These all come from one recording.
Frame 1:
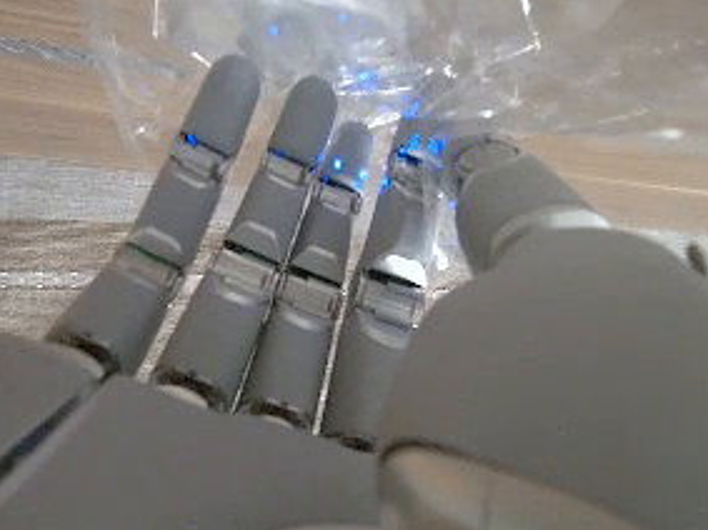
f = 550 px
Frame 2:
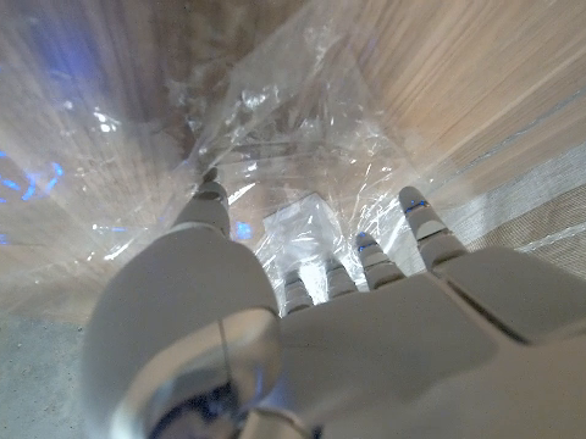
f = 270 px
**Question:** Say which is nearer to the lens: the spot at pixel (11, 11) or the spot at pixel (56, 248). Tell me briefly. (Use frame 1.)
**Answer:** Going with the spot at pixel (11, 11).

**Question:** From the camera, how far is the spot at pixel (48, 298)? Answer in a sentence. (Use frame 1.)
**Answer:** Its depth is about 48.0 cm.

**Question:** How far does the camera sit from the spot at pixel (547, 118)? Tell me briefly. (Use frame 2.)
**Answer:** Depth: 17.8 cm.

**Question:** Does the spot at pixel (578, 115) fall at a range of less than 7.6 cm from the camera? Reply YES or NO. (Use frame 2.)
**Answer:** NO

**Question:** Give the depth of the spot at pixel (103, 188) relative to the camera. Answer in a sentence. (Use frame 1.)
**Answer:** Its depth is about 50.6 cm.

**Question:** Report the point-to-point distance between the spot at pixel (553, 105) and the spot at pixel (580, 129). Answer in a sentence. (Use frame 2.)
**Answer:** They're about 8.5 cm apart.

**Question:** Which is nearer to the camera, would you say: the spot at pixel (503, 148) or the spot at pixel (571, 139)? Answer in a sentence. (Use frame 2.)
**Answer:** The spot at pixel (503, 148) is closer to the camera.

